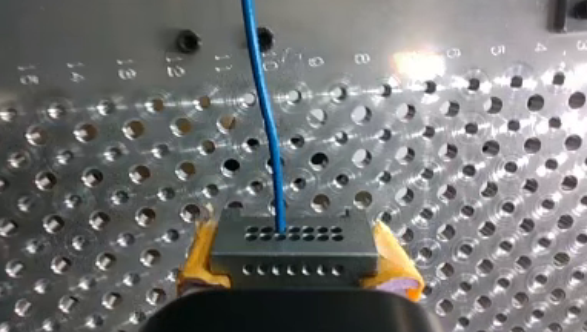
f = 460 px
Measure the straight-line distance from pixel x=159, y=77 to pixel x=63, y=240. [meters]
0.086m
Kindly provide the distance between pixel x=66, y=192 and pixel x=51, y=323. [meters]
0.066m
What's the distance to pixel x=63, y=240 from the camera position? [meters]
0.208m
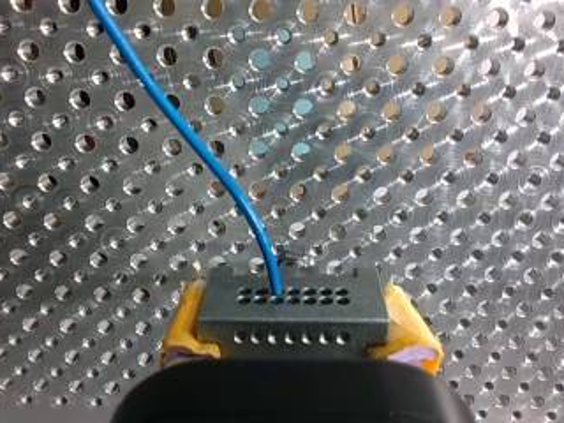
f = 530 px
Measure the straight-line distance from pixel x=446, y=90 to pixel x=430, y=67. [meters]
0.013m
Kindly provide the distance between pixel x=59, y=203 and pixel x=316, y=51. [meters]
0.142m
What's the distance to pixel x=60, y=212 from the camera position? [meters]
0.261m
